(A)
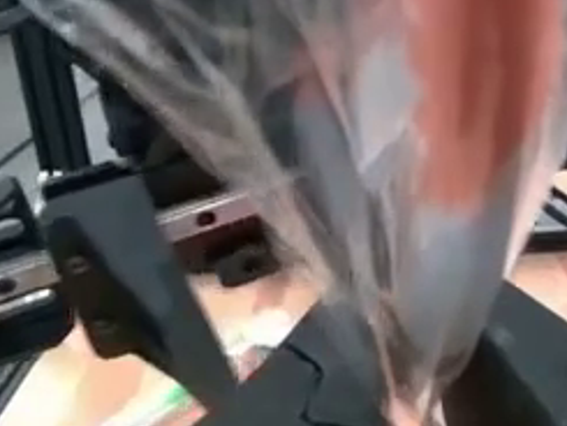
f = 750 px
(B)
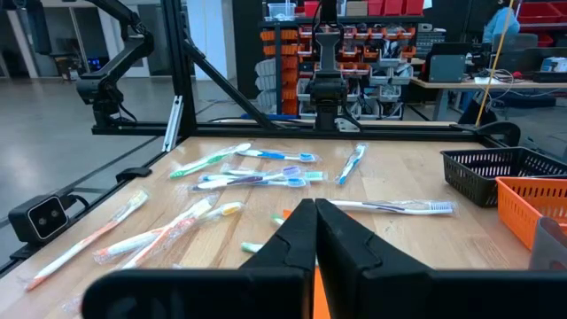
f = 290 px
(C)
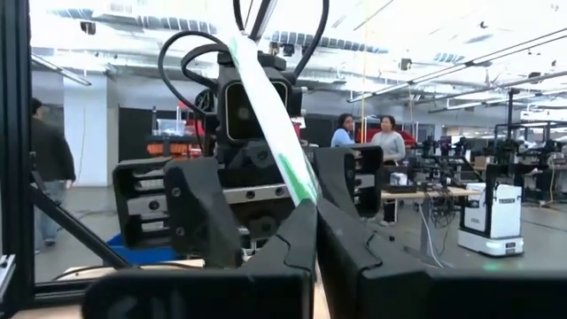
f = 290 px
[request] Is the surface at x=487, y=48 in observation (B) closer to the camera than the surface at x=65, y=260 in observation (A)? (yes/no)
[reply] No
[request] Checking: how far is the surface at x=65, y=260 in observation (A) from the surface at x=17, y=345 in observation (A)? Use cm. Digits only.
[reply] 4.6
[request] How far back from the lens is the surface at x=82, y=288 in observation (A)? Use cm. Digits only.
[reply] 21.1
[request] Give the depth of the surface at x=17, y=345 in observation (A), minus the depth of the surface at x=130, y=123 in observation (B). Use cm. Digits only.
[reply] -56.1
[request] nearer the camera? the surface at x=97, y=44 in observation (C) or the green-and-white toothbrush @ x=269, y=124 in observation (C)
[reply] green-and-white toothbrush @ x=269, y=124 in observation (C)
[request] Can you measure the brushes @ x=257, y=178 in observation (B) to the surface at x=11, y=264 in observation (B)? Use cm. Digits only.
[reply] 33.0
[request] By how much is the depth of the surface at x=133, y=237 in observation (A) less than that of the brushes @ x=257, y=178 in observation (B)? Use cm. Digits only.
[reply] 29.4
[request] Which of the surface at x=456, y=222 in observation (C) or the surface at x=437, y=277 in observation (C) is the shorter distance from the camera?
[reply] surface at x=437, y=277 in observation (C)
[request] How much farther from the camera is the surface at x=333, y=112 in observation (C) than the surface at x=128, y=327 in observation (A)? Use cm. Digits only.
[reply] 500.6
